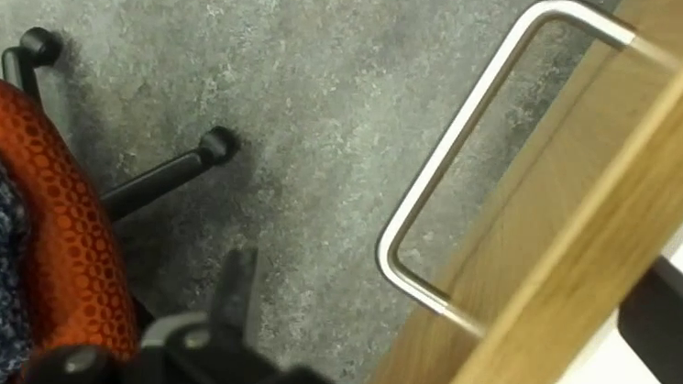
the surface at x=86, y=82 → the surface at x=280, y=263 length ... 439 mm.
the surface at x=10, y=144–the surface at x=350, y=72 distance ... 520 mm.
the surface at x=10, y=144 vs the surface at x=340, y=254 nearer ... The surface at x=10, y=144.
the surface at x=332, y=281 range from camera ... 1065 mm.
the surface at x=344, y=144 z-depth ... 1015 mm.
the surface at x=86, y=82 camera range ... 1094 mm.
